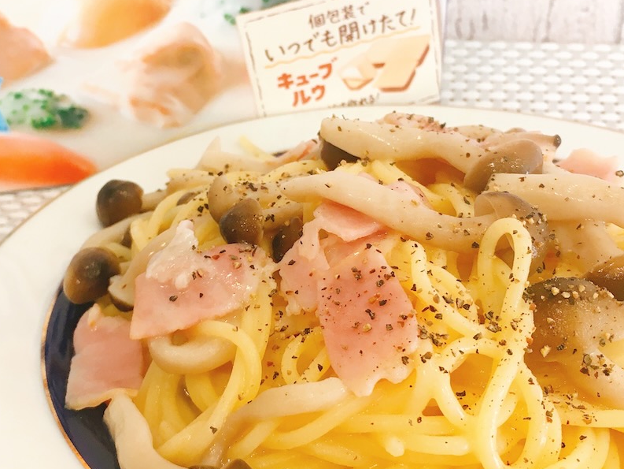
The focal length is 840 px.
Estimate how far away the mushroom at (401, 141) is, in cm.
15.7
